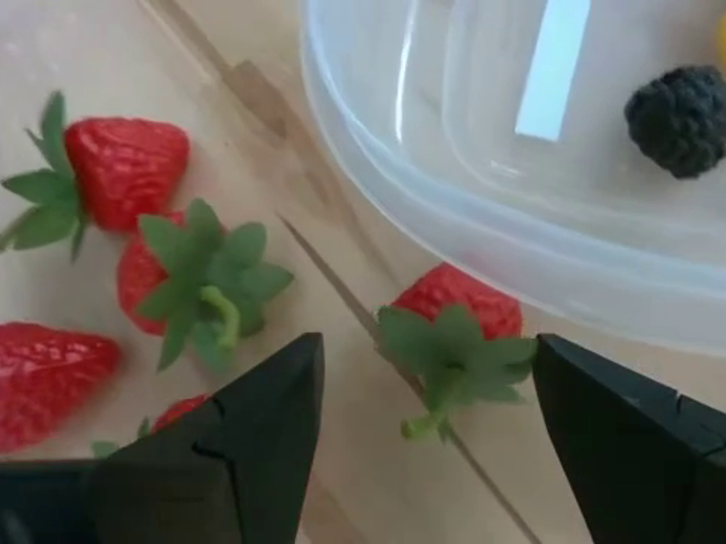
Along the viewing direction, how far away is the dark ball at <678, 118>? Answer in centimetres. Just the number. 11
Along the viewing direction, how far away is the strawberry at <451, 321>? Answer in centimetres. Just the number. 11
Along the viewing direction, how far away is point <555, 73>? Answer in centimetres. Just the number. 14
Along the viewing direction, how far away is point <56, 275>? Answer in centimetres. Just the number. 15
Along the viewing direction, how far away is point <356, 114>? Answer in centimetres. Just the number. 14
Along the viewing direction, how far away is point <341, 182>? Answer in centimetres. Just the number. 14
